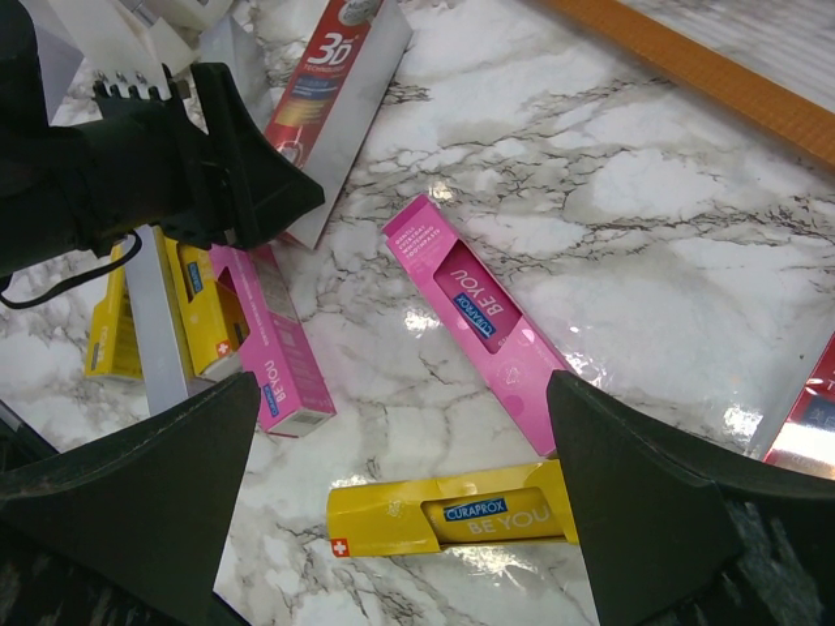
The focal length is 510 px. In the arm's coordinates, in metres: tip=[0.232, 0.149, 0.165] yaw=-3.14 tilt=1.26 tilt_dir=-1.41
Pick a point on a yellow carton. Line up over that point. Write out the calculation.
Yellow carton: at (505, 505)
Where the gripper would land: (515, 431)
Offset right in the image ≈ -0.008 m
Offset up in the image ≈ -0.034 m
Image right, in the arm's axes = (cos(yaw), sin(yaw)) = (cos(-3.14), sin(-3.14)) = (-1.000, -0.002)
Image up, in the arm's axes = (-sin(yaw), cos(yaw)) = (0.002, -1.000)
Move = offset right * image right + offset up * image up = -0.008 * (-1.000, -0.002) + (-0.034) * (0.002, -1.000) = (0.008, 0.034) m
Goal = tip + move = (0.232, 0.149) + (0.008, 0.034) = (0.240, 0.183) m
Distance to move = sqrt(0.008^2 + 0.034^2) = 0.035 m
Lined up before the move (within 0.02 m)? 0.035 >= 0.02, so no
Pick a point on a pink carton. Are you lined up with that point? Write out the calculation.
Pink carton: at (509, 351)
Where the gripper would land: (515, 431)
Offset right in the image ≈ 0.000 m
Offset up in the image ≈ 0.040 m
Image right, in the arm's axes = (cos(yaw), sin(yaw)) = (cos(-3.14), sin(-3.14)) = (-1.000, -0.002)
Image up, in the arm's axes = (-sin(yaw), cos(yaw)) = (0.002, -1.000)
Move = offset right * image right + offset up * image up = 0.000 * (-1.000, -0.002) + 0.040 * (0.002, -1.000) = (0.000, -0.040) m
Goal = tip + move = (0.232, 0.149) + (0.000, -0.040) = (0.232, 0.109) m
Distance to move = sqrt(0.000^2 + (-0.040)^2) = 0.040 m
Lined up (within 0.02 m)? 0.040 >= 0.02, so no
